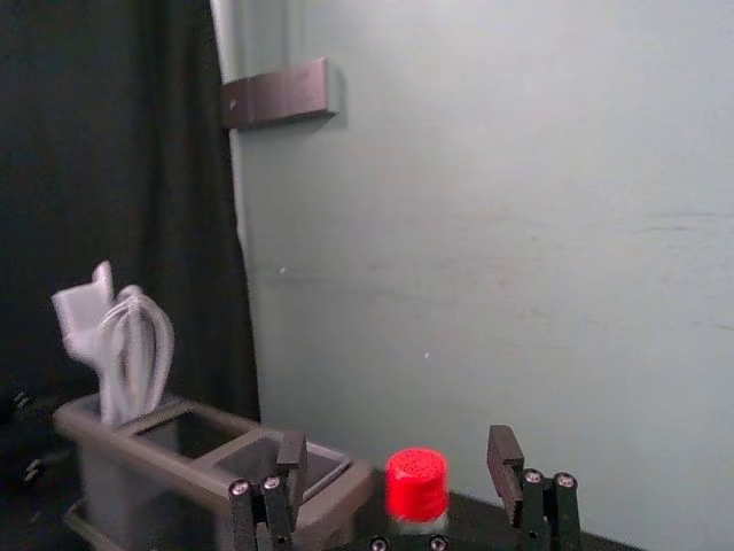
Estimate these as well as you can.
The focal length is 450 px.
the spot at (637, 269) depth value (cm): 62
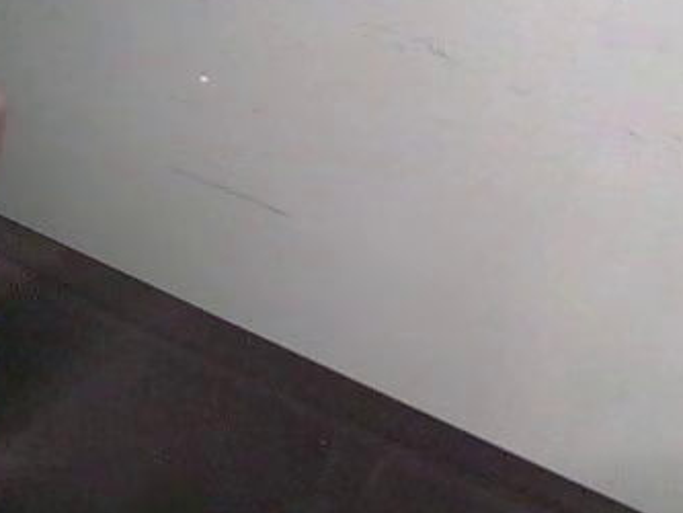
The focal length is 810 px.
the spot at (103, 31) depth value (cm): 74
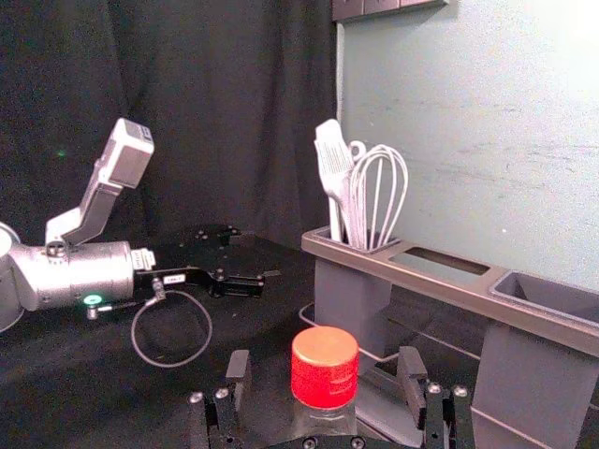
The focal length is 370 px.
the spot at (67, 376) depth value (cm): 38
